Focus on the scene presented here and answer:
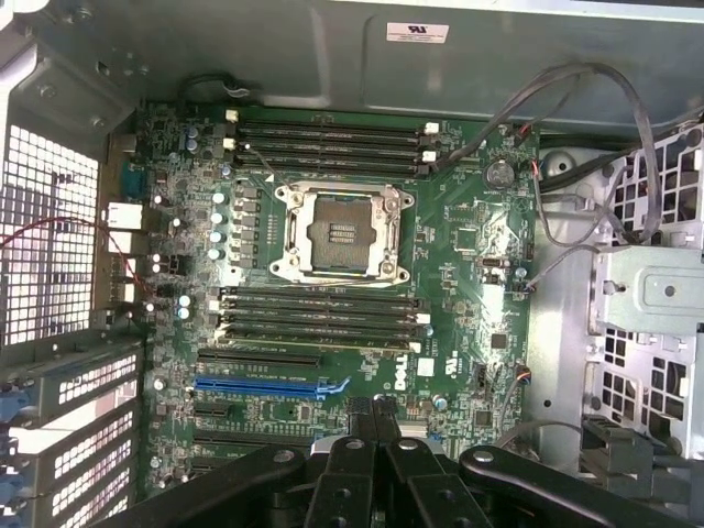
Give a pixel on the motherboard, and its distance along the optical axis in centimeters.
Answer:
[462,242], 32.2 centimeters

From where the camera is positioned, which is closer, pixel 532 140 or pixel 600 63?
pixel 600 63

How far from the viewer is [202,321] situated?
0.323 m

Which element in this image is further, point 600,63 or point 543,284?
point 543,284

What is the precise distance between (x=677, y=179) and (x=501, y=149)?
0.112m

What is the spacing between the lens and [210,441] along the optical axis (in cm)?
31.7

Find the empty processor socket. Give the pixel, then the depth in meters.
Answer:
[333, 231], 0.320 meters

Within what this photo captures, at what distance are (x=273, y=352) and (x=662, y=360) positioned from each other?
0.259 m

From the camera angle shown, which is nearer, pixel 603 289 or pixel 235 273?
pixel 603 289

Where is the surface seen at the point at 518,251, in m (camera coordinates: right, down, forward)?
(0.125, -0.014, 0.322)

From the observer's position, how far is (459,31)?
0.211 meters

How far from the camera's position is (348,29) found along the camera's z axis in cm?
21.8

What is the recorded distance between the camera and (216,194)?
12.50 inches

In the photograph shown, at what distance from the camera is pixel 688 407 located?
24.9 centimetres

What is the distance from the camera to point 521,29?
20.2cm

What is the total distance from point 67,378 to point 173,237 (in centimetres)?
12.4

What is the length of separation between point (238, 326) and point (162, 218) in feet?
0.325

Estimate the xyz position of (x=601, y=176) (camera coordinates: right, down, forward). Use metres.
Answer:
(0.199, -0.074, 0.341)

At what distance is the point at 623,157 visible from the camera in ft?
1.062
